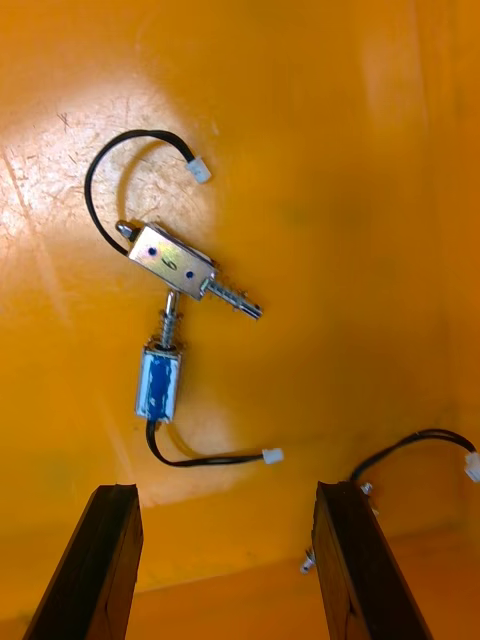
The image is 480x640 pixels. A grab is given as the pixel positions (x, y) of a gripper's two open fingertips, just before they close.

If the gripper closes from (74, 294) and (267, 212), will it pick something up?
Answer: Yes

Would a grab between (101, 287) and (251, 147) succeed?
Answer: Yes

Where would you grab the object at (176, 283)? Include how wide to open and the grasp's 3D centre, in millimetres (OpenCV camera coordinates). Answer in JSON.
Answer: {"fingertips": [[95, 270], [223, 220]], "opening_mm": 52, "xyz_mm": [-27, -24, 146]}

